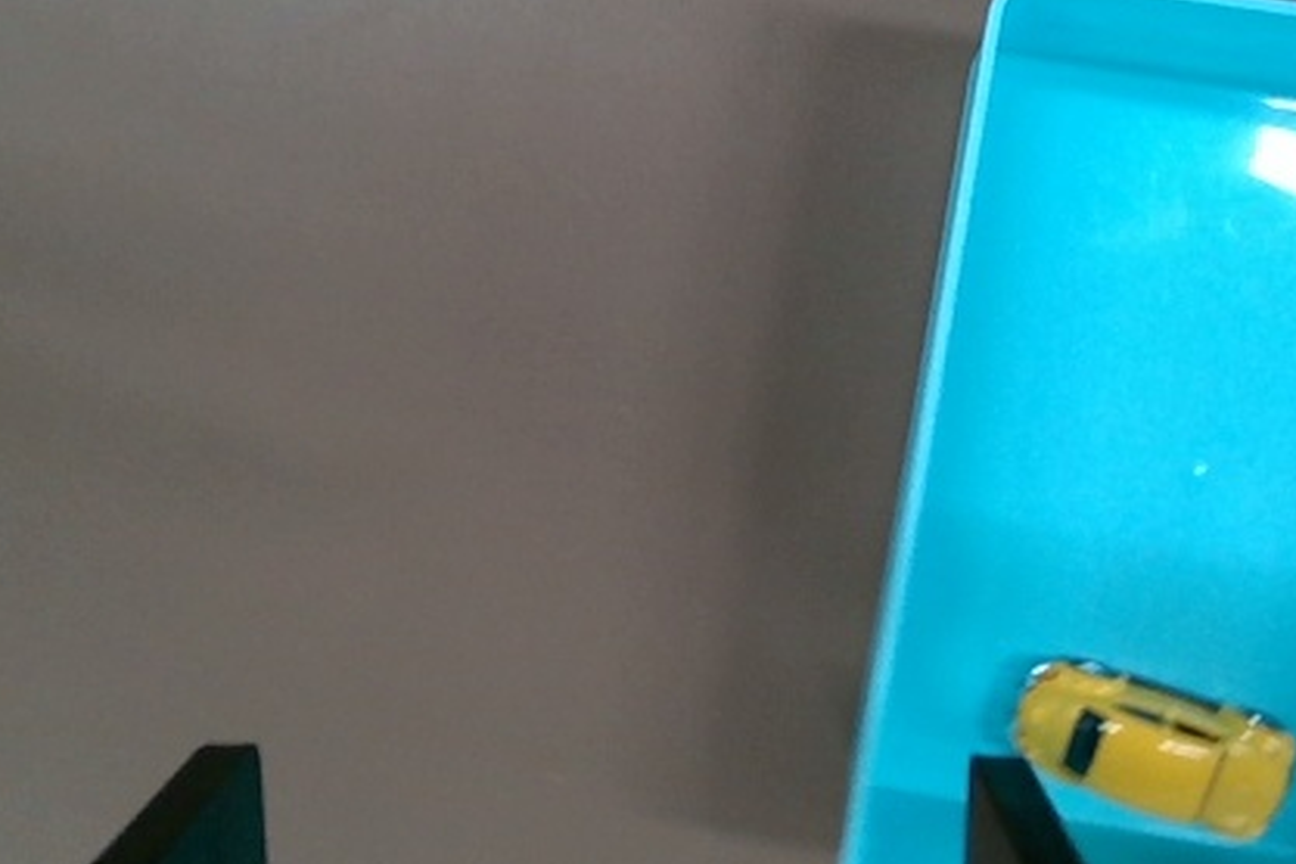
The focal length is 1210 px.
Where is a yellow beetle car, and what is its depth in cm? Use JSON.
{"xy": [1176, 756], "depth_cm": 44.5}
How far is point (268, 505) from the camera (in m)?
0.49
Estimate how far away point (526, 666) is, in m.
0.49
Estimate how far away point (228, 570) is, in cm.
49.8
